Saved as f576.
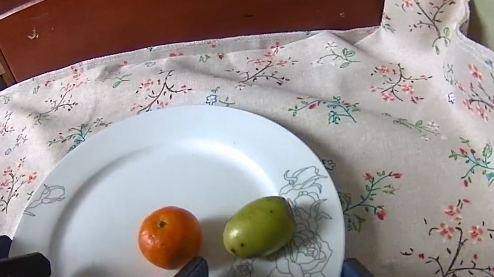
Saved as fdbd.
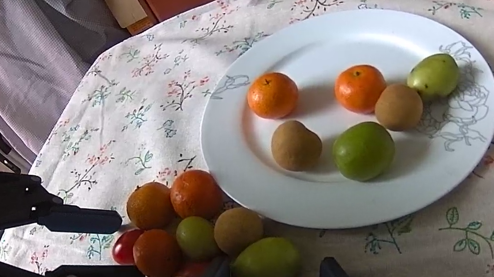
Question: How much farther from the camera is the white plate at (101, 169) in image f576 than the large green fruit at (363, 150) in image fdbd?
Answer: 5.0 centimeters

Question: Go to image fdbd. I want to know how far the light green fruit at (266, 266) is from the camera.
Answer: 15.7 centimeters

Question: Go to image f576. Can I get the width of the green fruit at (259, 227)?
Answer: 3.6 centimeters

